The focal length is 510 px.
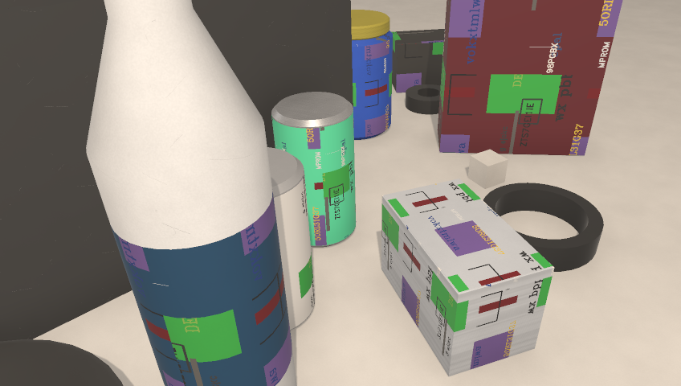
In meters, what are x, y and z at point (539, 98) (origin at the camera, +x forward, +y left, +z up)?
(0.546, -0.211, 0.100)

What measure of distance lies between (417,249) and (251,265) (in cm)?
13.8

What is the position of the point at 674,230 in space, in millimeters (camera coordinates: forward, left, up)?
(456, -297, -33)

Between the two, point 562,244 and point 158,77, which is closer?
point 158,77

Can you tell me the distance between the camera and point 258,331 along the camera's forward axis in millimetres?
258

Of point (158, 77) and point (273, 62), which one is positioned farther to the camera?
point (273, 62)

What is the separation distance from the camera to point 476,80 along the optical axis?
544 mm

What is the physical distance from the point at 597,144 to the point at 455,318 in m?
0.394

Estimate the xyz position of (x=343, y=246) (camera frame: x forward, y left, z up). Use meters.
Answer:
(0.454, -0.002, -0.047)

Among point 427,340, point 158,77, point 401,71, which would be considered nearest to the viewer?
point 158,77

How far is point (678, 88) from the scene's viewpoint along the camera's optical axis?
28.75 inches

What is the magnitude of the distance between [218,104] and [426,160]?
404 mm

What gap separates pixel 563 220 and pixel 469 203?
153 millimetres

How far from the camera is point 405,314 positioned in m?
0.382

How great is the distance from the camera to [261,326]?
25.8cm

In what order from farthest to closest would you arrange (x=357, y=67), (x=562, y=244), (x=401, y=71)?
(x=401, y=71) > (x=357, y=67) > (x=562, y=244)

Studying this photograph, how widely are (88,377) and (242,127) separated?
21.3cm

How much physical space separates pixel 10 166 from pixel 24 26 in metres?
0.087

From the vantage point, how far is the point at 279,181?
31.4 cm

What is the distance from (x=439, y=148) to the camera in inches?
23.39

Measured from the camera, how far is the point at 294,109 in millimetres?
406

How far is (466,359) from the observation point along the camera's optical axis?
1.084 feet
